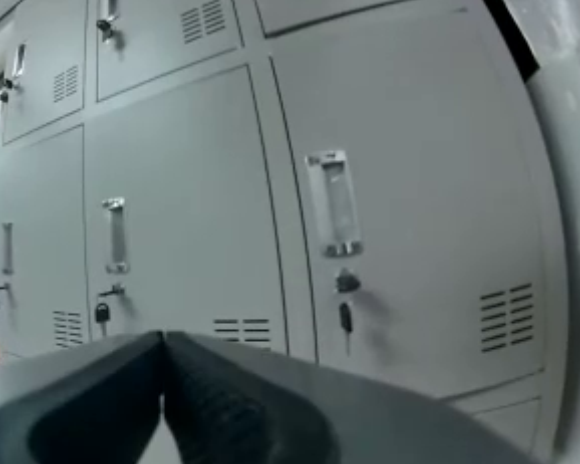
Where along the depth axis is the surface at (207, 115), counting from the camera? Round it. 15 inches
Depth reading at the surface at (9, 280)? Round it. 16 inches
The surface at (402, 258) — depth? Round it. 13 inches
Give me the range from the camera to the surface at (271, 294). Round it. 14 inches
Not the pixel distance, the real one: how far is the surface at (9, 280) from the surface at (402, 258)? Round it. 25 inches
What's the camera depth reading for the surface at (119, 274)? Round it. 15 inches
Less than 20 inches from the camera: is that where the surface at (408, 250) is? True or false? True
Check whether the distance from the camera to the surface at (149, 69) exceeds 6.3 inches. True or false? True
